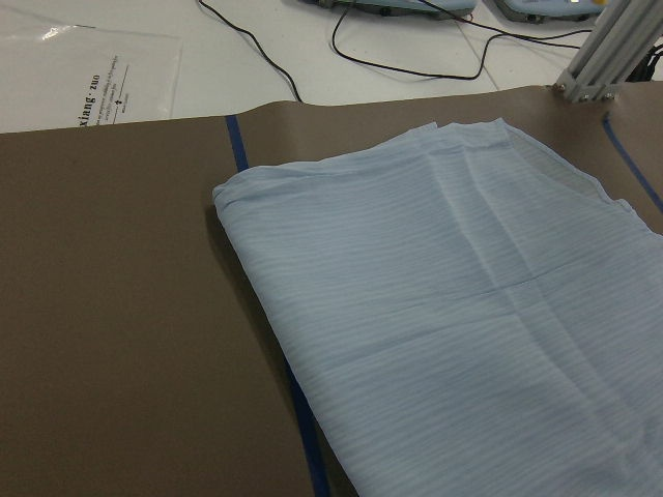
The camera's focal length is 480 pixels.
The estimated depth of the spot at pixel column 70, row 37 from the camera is 614 mm.
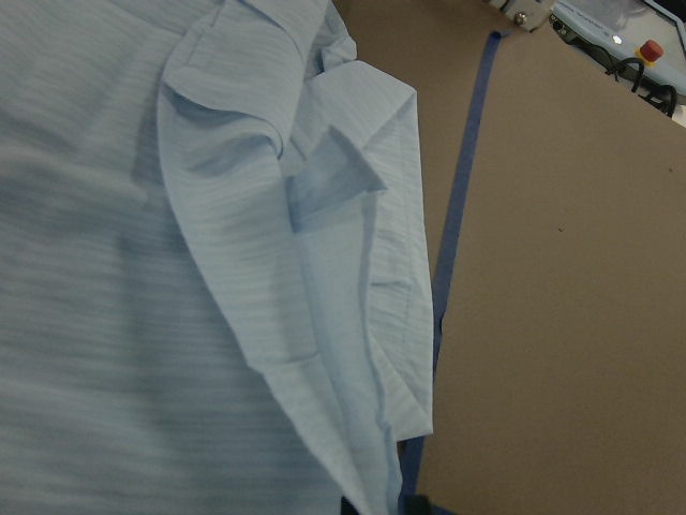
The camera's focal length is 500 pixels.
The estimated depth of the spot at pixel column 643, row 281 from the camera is 319 mm.
